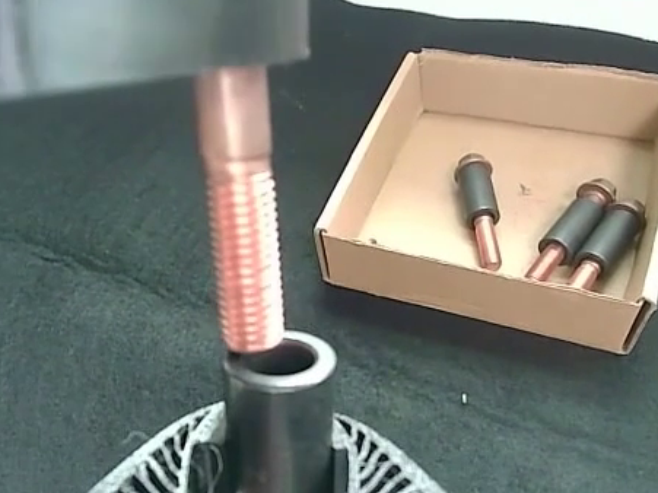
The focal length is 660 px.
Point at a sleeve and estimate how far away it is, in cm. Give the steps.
Position in the image: (283, 482)
Opposite edges: (225, 438), (331, 446)
Size in the image = √((331 - 225)² + (446 - 438)²) = 106 px
Physical size ≈ 1.9 cm
Distance = focal length · physical size / size in the image = 660 · 1.9 / 106 = 11.8 cm
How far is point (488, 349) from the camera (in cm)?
31.8
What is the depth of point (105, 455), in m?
0.31
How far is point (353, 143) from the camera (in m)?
0.41
